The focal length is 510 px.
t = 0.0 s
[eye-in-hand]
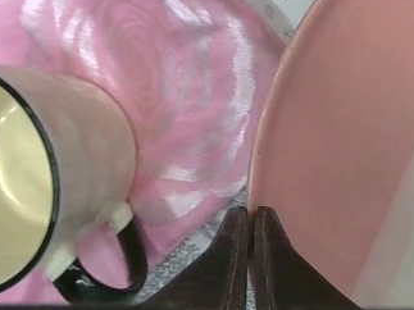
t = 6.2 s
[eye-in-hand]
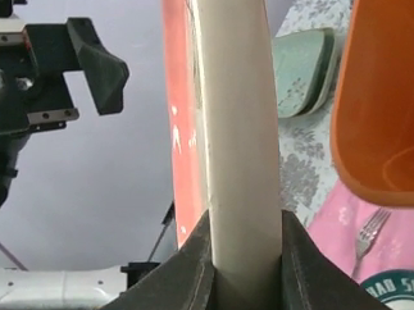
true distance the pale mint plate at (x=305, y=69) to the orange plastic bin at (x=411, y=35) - 0.29 m.
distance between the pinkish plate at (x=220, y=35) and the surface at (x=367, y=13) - 0.34 m.
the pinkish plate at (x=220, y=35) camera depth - 0.09 m.
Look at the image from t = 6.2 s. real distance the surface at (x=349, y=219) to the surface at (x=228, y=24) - 0.51 m.
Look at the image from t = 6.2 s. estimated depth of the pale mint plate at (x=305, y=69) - 0.71 m.
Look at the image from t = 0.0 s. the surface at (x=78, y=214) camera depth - 0.20 m.
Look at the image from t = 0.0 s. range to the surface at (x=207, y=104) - 0.23 m.
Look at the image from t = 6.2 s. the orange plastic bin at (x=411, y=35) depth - 0.42 m.
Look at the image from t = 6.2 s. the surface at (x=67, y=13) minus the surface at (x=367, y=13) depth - 0.47 m.
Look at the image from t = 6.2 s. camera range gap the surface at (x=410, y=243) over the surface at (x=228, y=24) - 0.39 m.
